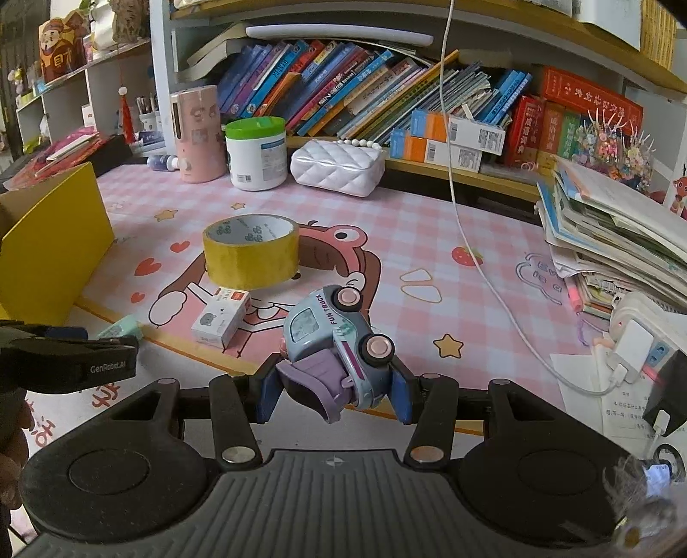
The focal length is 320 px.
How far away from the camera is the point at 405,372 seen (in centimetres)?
11.3

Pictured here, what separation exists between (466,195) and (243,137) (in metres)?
0.352

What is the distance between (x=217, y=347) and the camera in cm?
24.7

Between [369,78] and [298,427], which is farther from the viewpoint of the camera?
[369,78]

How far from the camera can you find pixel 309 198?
1.471ft

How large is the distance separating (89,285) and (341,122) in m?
0.490

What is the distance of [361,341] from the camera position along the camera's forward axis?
0.124 meters

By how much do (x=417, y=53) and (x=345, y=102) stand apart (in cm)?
15.7

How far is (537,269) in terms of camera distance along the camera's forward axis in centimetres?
33.3

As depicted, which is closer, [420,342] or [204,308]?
[420,342]

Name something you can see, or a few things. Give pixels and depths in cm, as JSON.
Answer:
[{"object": "white box", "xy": [221, 318], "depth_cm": 25.0}, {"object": "blue-and-purple toy truck", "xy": [335, 344], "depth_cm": 12.7}, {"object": "tape roll", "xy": [251, 251], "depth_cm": 26.4}]

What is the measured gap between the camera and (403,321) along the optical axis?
10.71 inches

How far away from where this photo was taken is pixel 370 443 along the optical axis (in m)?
0.190

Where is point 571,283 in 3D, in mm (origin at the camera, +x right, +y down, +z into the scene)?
(279, -3, 297)

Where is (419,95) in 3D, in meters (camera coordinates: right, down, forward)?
(0.144, -0.313, 0.450)

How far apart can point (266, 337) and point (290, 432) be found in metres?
0.087

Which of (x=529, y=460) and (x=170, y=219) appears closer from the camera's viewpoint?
(x=529, y=460)

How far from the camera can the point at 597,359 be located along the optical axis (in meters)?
0.220
